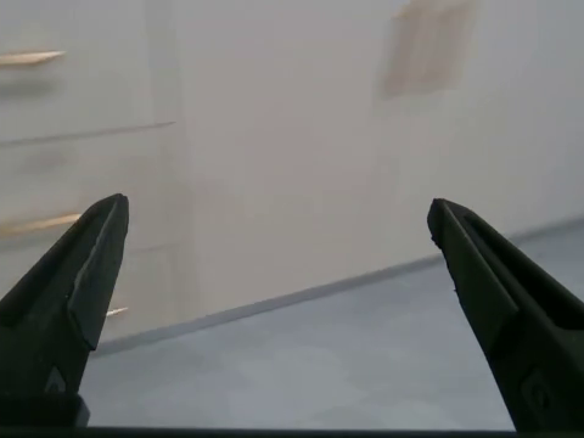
Looking through the camera, point <106, 121> is about 51.7 centimetres away.
Comparing the drawer column located at <0, 134> and point <209, 124>, the more distant object is point <209, 124>.
The depth offset of point <265, 247> relative to point <5, 65> is 39.9 centimetres.
Point <402, 66> appears at a camera distance of 68.2 centimetres.
The nearer to the camera, of point <184, 256> and point <146, 202>, is point <146, 202>.
